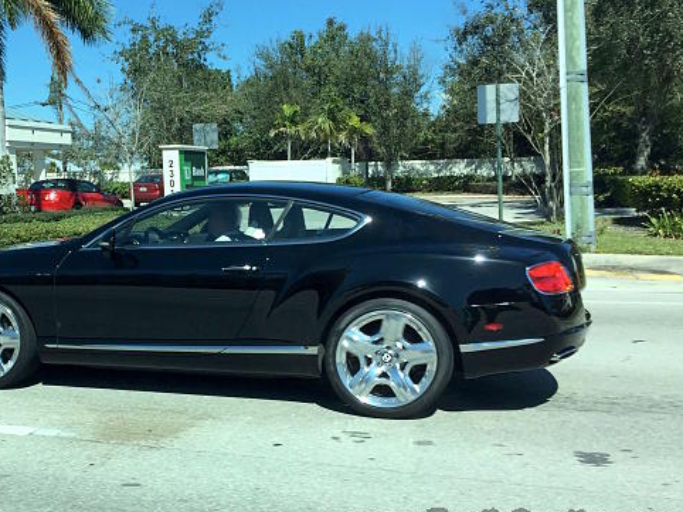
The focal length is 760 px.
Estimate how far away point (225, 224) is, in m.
5.64
